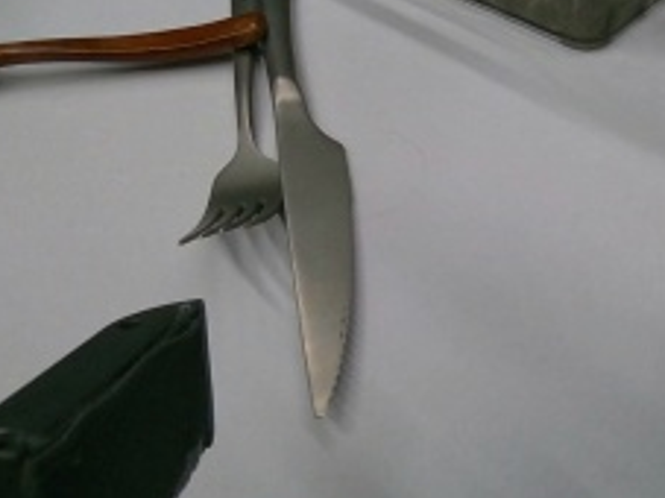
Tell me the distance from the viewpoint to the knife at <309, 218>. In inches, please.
The depth is 7.4 inches.
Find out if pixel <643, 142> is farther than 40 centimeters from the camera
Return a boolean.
False
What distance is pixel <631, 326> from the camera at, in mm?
145 millimeters.
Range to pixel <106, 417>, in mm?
Depth: 66 millimeters.
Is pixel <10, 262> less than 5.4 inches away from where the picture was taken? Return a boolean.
False
